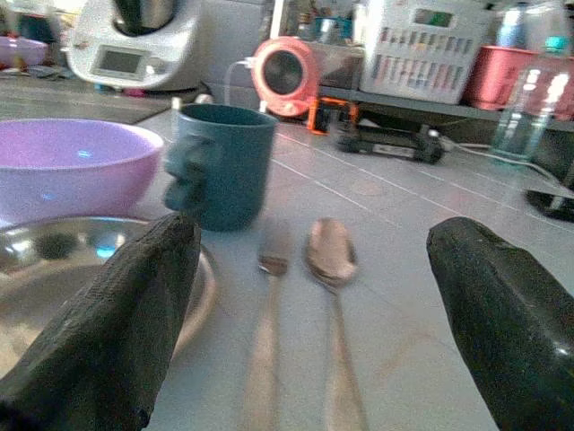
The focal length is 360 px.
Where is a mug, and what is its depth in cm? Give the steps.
Position in the image: (218, 157)
Opposite edges: (165, 158), (266, 175)
Size in pixels = √((266 − 165)² + (175 − 158)²) = 102 px
True size ≈ 7.5 cm
Depth = focal length × true size / size in pixels = 360 × 7.5 / 102 = 26.5 cm
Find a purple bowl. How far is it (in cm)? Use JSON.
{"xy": [92, 181], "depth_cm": 22.2}
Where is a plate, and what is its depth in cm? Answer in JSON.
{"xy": [50, 258], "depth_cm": 21.0}
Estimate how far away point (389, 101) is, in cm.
72.3
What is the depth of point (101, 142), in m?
0.317
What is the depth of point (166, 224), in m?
0.088
